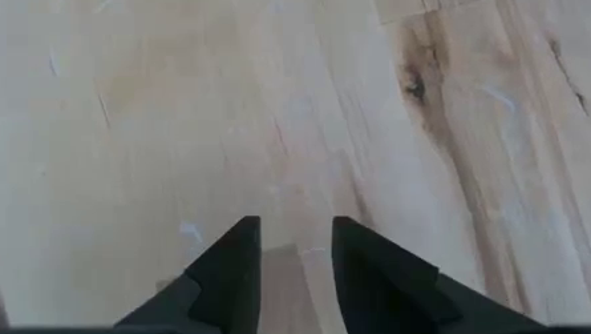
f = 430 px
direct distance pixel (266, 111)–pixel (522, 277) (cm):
9.2
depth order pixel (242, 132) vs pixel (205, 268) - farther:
pixel (242, 132)
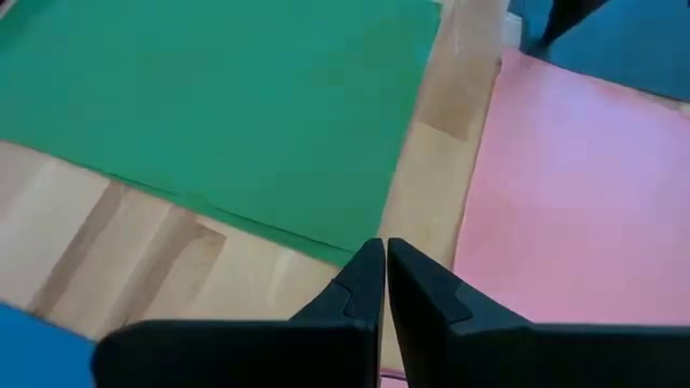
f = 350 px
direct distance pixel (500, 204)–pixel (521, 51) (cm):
14.3
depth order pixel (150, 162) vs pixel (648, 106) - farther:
pixel (648, 106)
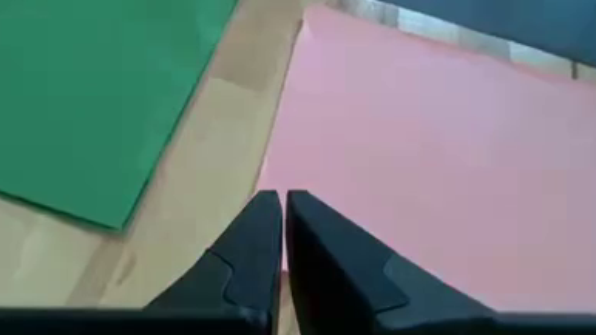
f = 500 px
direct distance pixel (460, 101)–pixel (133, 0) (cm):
25.3
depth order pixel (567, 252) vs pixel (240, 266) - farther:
pixel (567, 252)
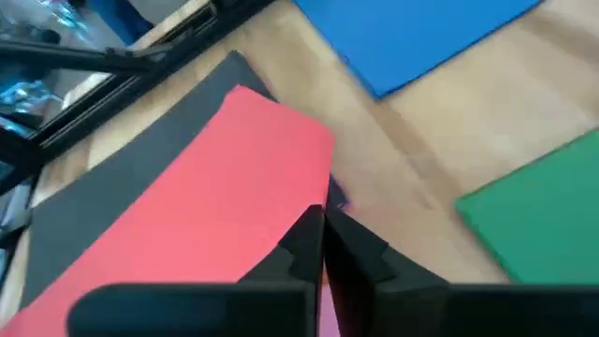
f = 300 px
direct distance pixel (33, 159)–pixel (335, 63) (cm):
43.2
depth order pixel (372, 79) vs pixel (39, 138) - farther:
pixel (39, 138)
